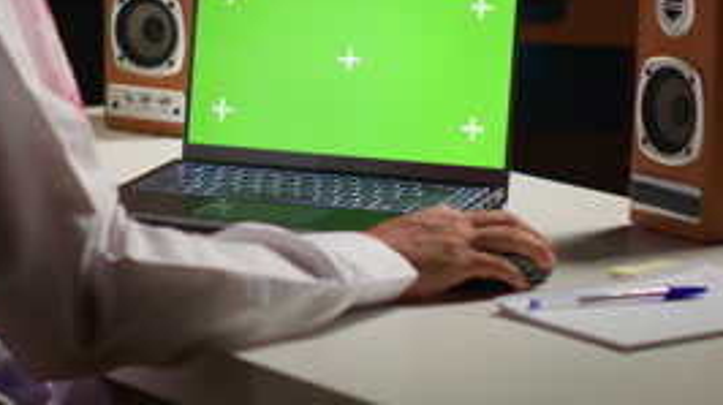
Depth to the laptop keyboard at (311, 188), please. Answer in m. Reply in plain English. The laptop keyboard at (311, 188) is at a depth of 2.50 metres.
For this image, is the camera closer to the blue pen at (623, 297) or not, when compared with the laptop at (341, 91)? Yes.
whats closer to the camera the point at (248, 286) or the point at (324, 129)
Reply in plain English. Comparing the point at (248, 286) and the point at (324, 129), the smaller distance from the camera belongs to the point at (248, 286).
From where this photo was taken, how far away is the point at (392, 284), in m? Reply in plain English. The depth of the point at (392, 284) is 2.14 metres.
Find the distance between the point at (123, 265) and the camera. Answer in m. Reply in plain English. The point at (123, 265) lies at roughly 1.95 metres from the camera.
